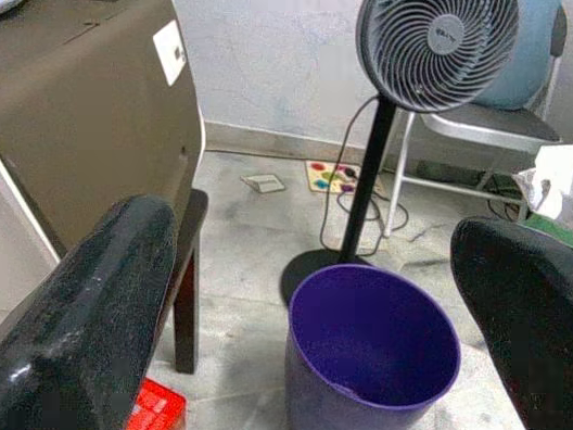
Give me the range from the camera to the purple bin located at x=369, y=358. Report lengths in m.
Roughly 0.879 metres from the viewpoint.
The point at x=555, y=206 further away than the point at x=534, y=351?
Yep.
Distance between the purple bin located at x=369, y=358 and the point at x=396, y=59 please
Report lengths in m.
It comes to 0.566 metres.
